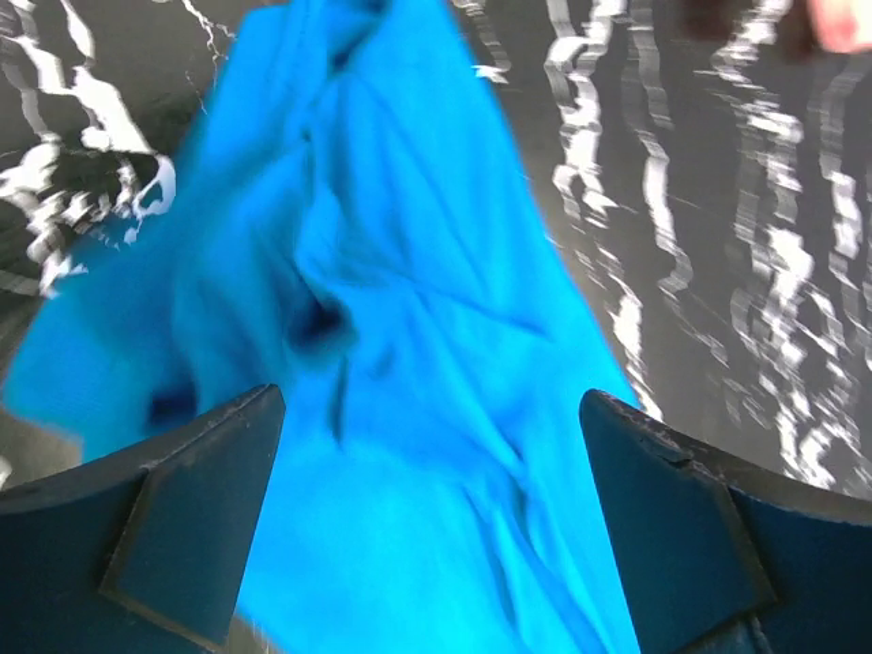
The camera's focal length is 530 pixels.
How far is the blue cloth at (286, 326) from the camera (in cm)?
22.9
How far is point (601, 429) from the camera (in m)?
0.133
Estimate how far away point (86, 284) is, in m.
0.192
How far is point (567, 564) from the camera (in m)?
0.299
